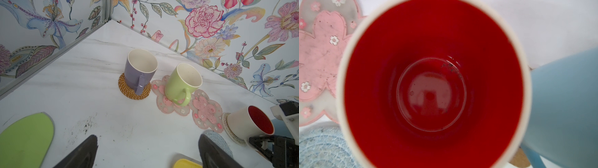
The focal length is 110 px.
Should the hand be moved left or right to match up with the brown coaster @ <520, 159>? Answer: Right.
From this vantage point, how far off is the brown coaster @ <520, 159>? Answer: 13.8 centimetres.
